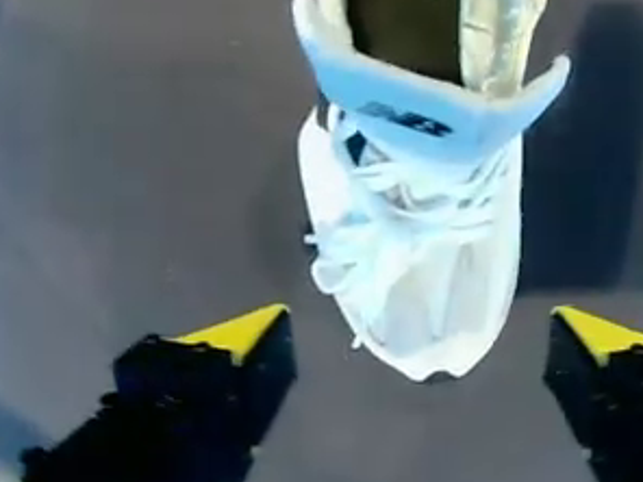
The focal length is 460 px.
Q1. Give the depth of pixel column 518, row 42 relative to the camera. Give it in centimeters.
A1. It's about 14.1 cm away.

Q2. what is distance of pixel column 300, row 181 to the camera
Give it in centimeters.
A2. Approximately 25.7 cm.

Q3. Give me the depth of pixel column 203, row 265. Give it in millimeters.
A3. The camera is 278 mm from pixel column 203, row 265.

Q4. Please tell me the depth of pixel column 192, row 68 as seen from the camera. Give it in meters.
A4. Around 0.251 m.

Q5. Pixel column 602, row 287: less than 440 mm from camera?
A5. Yes.

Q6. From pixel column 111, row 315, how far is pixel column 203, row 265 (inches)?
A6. ~3.5 in

